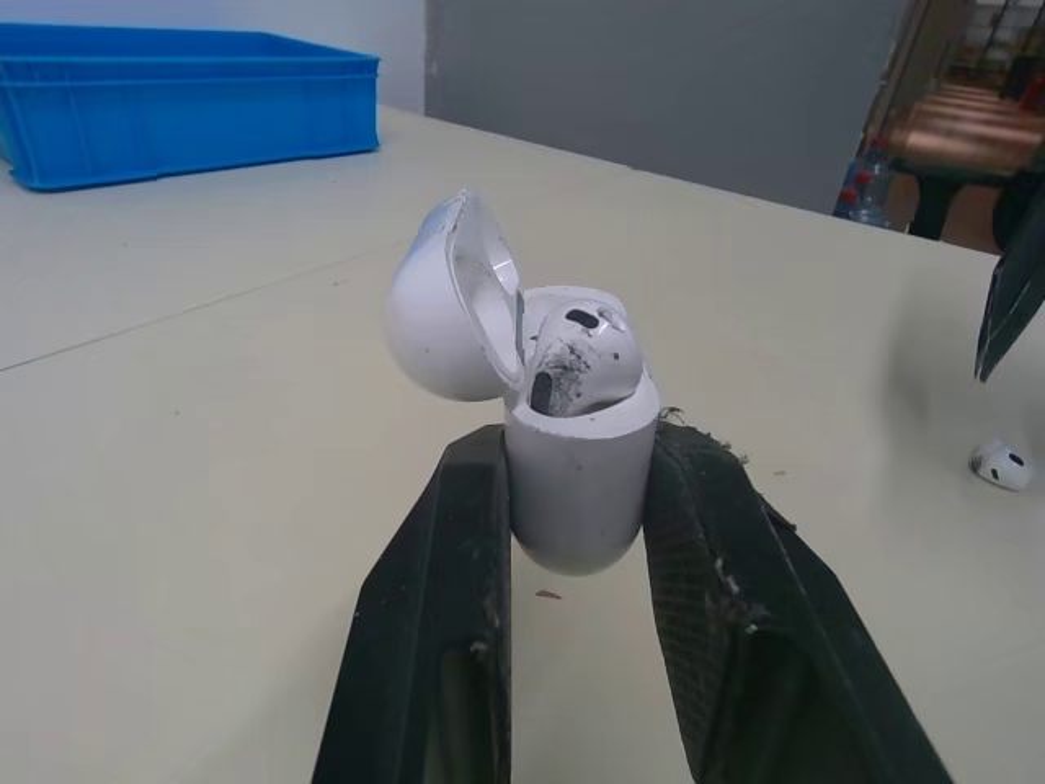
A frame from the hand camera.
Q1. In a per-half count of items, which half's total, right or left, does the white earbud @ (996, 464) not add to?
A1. left

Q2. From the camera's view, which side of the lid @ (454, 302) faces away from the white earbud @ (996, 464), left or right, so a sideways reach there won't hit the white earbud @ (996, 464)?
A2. left

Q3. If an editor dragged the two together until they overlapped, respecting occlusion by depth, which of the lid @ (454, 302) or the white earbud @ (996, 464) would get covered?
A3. the white earbud

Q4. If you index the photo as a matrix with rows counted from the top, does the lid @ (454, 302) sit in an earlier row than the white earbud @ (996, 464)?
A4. yes

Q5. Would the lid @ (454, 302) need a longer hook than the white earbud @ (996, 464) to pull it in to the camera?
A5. no

